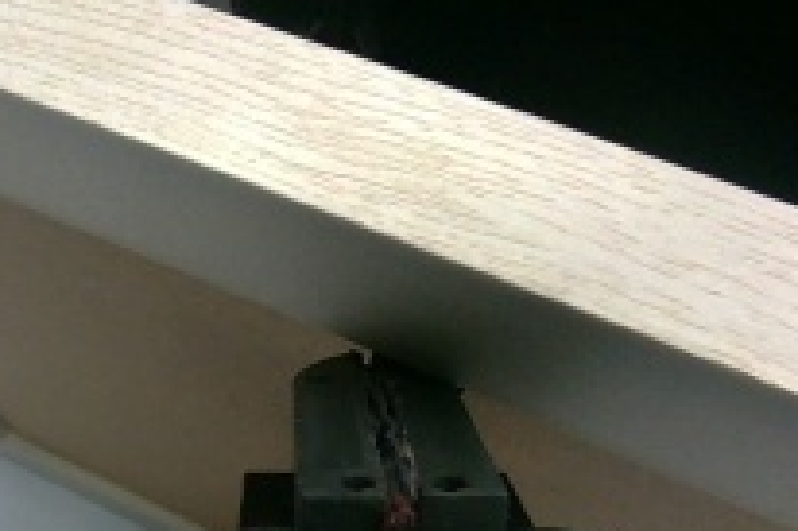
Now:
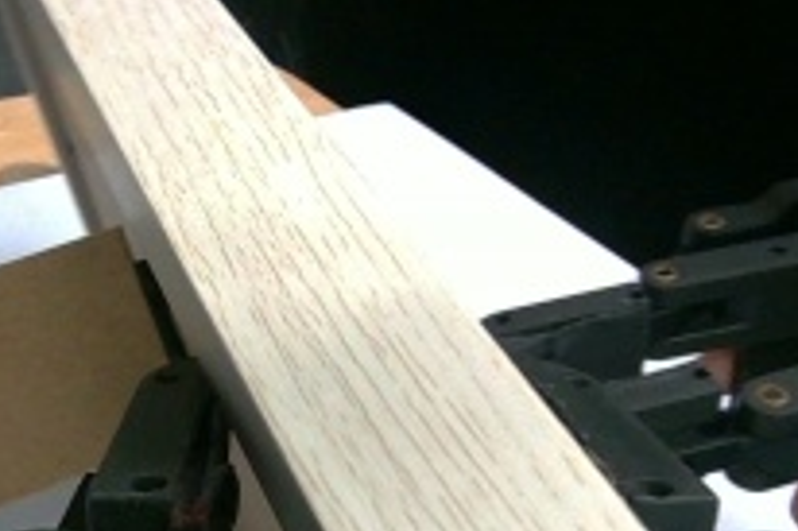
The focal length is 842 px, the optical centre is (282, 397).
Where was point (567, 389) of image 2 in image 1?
on the gripper
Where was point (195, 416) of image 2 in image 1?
on the gripper
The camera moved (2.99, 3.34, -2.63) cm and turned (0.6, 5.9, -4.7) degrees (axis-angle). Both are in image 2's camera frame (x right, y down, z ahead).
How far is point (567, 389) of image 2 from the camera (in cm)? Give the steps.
In image 1: it moves with the camera, so can't triangulate
Depth ≈ 9.7 cm
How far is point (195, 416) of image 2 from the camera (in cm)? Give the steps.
In image 1: it moves with the camera, so can't triangulate
Depth ≈ 9.3 cm
